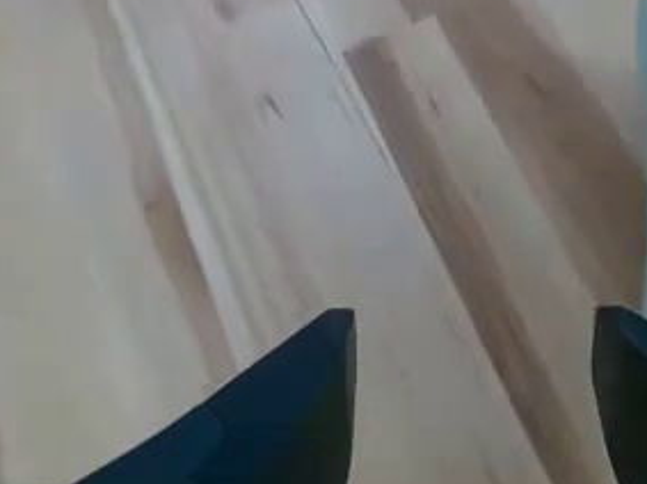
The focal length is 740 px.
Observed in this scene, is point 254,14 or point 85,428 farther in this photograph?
point 254,14

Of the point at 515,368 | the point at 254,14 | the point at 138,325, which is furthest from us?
the point at 254,14

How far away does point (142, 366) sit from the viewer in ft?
0.977

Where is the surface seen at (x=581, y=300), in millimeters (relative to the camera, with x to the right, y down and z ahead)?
(98, 22, 274)

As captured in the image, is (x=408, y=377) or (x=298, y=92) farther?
(x=298, y=92)

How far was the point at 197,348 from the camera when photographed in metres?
0.296

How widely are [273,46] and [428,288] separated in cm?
13.2

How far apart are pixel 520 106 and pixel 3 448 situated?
0.242 metres

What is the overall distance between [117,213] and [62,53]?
89mm

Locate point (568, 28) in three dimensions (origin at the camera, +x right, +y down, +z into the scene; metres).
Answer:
(0.107, -0.093, 0.312)

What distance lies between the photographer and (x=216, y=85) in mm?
334

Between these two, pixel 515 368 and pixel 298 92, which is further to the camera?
pixel 298 92

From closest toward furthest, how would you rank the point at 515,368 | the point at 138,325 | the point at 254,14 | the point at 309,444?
the point at 309,444 < the point at 515,368 < the point at 138,325 < the point at 254,14

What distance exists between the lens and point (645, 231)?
0.277 meters

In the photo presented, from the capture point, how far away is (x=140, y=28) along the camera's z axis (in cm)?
35.2

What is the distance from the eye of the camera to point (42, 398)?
0.301 metres

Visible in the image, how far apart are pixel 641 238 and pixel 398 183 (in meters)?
0.098

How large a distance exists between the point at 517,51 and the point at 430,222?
87mm

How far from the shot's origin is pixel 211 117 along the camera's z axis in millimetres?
329

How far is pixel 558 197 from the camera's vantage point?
28.9cm

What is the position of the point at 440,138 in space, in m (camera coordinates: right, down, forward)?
(0.049, -0.043, 0.307)

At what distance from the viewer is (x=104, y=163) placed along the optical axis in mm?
331

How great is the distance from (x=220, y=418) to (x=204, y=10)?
0.305m
